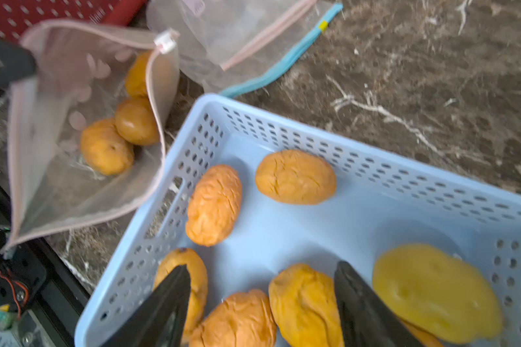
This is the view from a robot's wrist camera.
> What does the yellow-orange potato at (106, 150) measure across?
For the yellow-orange potato at (106, 150), the width is 5.5 cm.
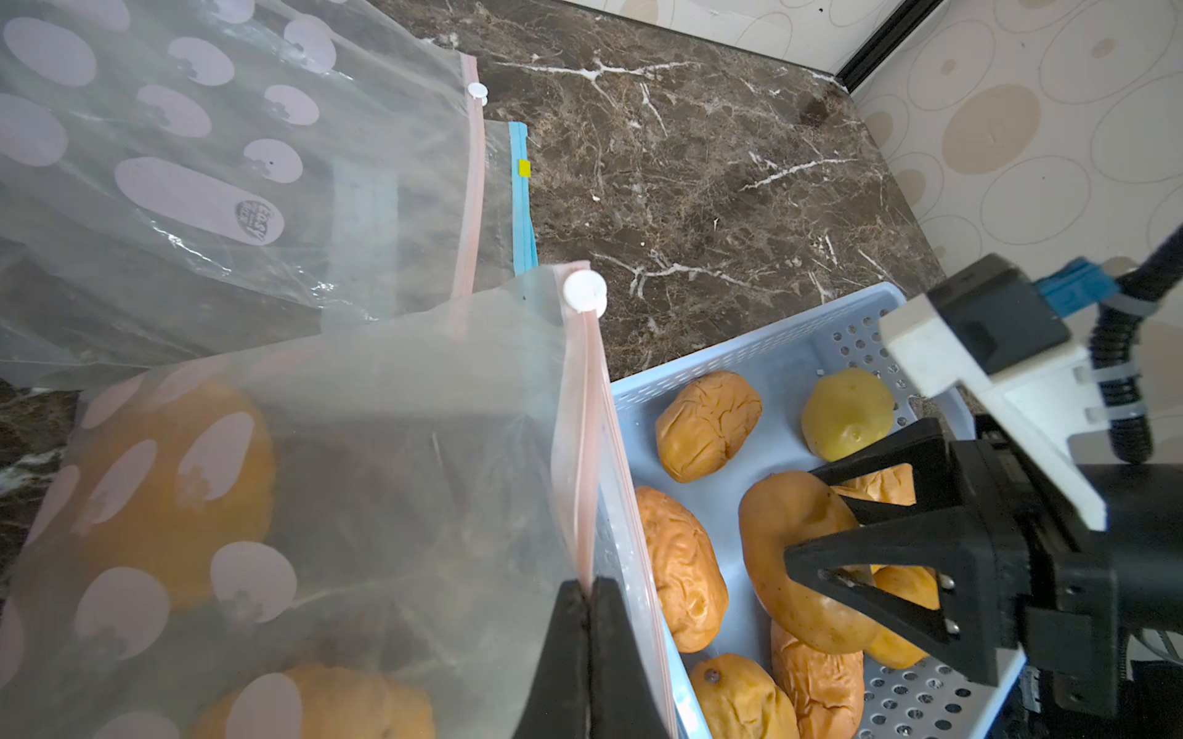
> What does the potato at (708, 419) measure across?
For the potato at (708, 419), the width is 5.2 cm.
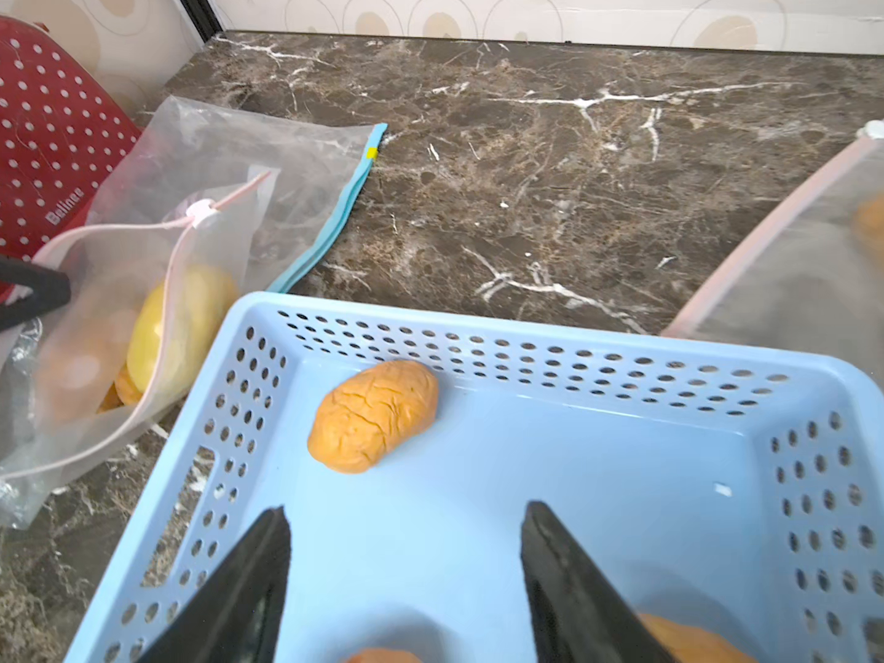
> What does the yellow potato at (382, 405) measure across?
For the yellow potato at (382, 405), the width is 4.8 cm.
